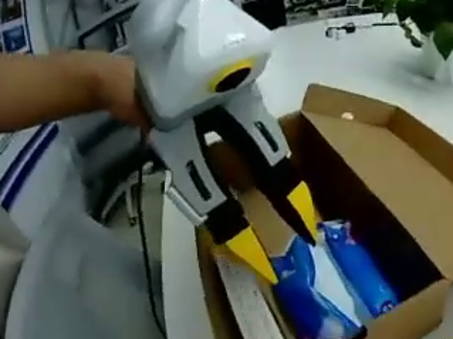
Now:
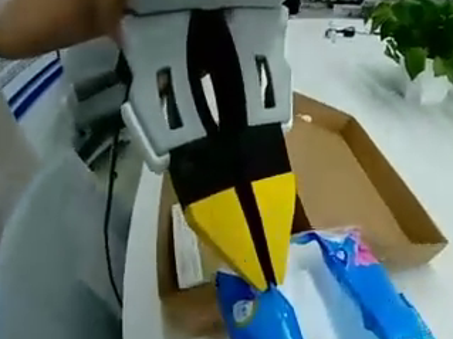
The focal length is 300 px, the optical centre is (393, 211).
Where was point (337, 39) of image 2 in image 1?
[340, 36]
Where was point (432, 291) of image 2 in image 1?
out of view
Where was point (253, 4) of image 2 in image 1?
moved
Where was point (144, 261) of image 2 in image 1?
[189, 324]
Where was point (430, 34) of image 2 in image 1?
out of view
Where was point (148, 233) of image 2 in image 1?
[186, 287]
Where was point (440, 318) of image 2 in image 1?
out of view
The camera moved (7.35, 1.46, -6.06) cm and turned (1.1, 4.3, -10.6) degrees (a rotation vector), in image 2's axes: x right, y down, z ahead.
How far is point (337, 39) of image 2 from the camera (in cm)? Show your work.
Match in image 1: (340, 36)
Lens distortion: too large to triangulate
Depth: about 109.5 cm
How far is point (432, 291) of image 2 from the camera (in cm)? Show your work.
Match in image 1: out of view, so can't triangulate
Depth: about 34.9 cm
